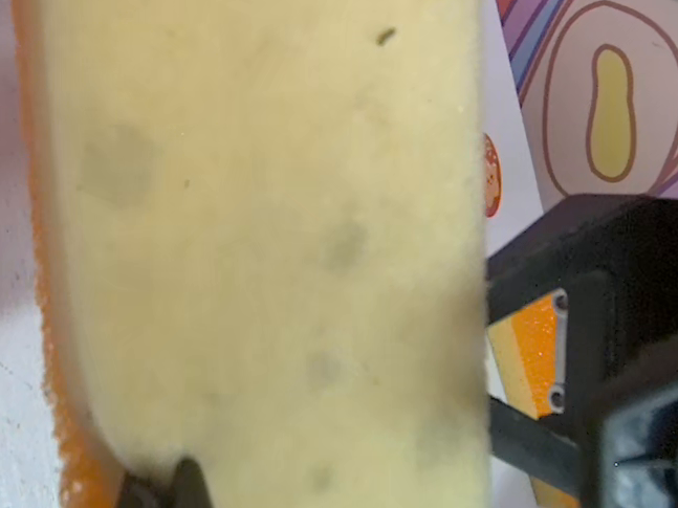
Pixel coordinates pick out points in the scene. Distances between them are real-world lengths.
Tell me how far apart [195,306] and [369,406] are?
33 millimetres

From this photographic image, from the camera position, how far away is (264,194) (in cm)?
9.2

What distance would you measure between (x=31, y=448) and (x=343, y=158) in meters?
0.136

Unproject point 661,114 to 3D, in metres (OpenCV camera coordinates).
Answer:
(0.225, -0.101, 0.578)

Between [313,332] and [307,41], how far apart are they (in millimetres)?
37

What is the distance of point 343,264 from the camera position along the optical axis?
0.336ft

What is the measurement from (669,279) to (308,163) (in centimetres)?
11.8

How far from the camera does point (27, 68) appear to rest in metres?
0.073

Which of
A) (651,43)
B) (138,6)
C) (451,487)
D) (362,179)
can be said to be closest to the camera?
(138,6)

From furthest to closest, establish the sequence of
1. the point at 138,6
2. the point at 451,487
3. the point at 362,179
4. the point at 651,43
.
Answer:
the point at 651,43
the point at 451,487
the point at 362,179
the point at 138,6

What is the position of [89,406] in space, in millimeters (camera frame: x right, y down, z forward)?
(-30, 17, 84)

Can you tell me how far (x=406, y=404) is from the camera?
115 mm

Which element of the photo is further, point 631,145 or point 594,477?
point 631,145

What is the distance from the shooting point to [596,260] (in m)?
0.174

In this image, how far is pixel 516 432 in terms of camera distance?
0.542 ft

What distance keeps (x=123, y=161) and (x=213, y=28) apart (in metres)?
0.019

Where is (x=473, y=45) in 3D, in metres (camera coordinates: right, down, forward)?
(0.019, -0.030, 0.110)

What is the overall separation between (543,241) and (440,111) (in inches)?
2.75

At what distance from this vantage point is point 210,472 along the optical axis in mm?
96

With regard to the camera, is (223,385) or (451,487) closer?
(223,385)

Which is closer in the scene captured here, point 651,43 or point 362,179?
point 362,179

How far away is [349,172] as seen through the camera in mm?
100

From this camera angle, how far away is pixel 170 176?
0.272ft
